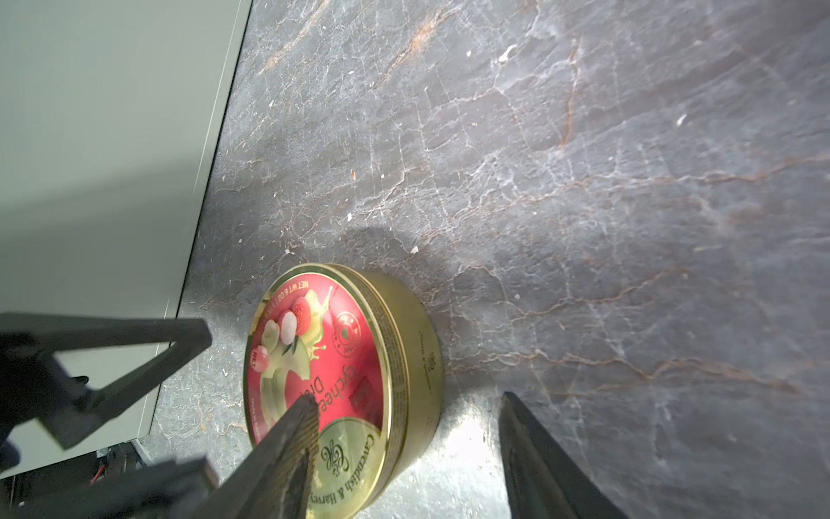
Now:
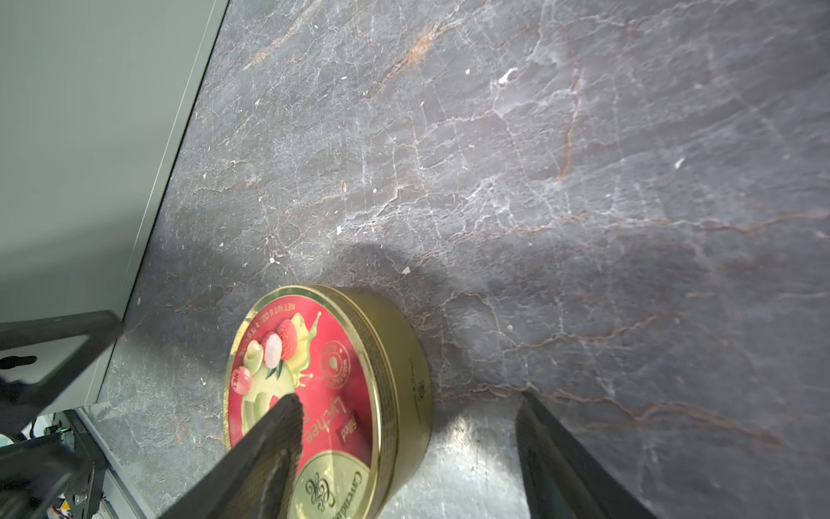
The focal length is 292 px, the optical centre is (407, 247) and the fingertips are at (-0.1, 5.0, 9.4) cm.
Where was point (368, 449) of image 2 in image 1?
[379, 412]
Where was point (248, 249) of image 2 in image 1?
[265, 243]
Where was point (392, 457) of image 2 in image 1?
[403, 421]
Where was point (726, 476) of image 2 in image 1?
[742, 429]
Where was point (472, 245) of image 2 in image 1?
[477, 219]
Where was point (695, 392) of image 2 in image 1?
[707, 346]
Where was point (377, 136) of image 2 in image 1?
[383, 124]
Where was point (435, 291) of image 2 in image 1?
[443, 267]
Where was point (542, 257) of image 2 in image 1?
[547, 225]
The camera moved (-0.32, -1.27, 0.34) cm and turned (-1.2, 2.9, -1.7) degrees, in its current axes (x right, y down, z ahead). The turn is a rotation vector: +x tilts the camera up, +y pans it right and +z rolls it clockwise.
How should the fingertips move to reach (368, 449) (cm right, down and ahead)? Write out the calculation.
In image 1: (379, 412)
Lens distortion: small
With the camera's turn undone = (379, 412) rotated by (1.2, -2.9, 1.7) degrees = (360, 404)
Disparity in y = 404 - 449 = -45 px
Pixels from centre = 404 - 247 = 157 px
Depth = (focal length · move down - pixels from centre · move ahead) / disparity = (292 · (-1.27) - 157 · 0.34) / (-45) = (-370.84 - 53.38) / (-45) = -424.22 / (-45) = 9.4 cm
Right of the camera ≈ -1.2 cm
Down from the camera ≈ 6.1 cm
Offset = (right, down, depth) - fingertips = (-1.2, 6.1, 9.4) - (-0.1, 5.0, 9.4) = (-1.1, 1.1, 0.0) cm
If I closed now, would that point be between the fingertips? yes
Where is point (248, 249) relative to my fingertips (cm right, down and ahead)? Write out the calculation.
In image 1: (265, 243)
Lens distortion: small
With the camera's turn undone = (265, 243) rotated by (1.2, -2.9, 1.7) degrees = (246, 232)
Disparity in y = 232 - 249 = -17 px
Pixels from centre = 232 - 247 = -15 px
Depth = (focal length · move down - pixels from centre · move ahead) / disparity = (292 · (-1.27) - (-15) · 0.34) / (-17) = (-370.84 - (-5.1)) / (-17) = -365.74 / (-17) = 21.5 cm
Right of the camera = (x - centre x) · depth / focal length = (248 - 407) · 21.5 / 292 = -11.7 cm
Down from the camera = (y - centre y) · depth / focal length = (249 - 247) · 21.5 / 292 = 0.1 cm
Offset = (right, down, depth) - fingertips = (-11.7, 0.1, 21.5) - (-0.1, 5.0, 9.4) = (-11.6, -4.9, 12.1) cm
If I closed now, would that point be between the fingertips? no
